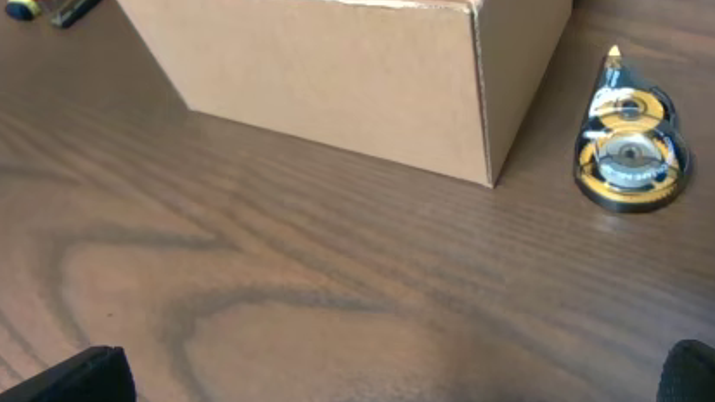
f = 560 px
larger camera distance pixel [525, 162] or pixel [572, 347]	Pixel [525, 162].
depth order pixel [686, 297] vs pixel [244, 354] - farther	Pixel [244, 354].
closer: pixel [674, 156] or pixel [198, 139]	Pixel [674, 156].
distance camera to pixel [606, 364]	20.0 centimetres.
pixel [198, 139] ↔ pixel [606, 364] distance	24.0 centimetres.
